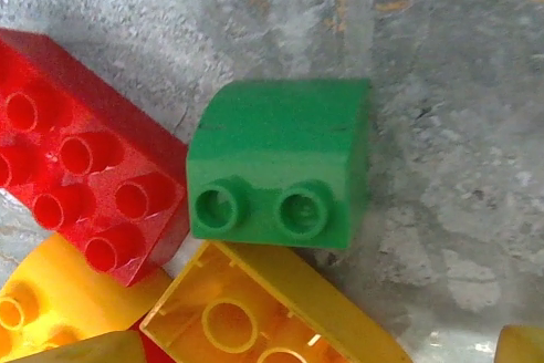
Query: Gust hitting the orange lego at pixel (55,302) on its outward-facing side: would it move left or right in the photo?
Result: Right.
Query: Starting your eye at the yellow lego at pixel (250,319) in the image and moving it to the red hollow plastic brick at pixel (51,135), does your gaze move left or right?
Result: Left.
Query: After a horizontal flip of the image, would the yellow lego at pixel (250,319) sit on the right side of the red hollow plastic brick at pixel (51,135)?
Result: No.
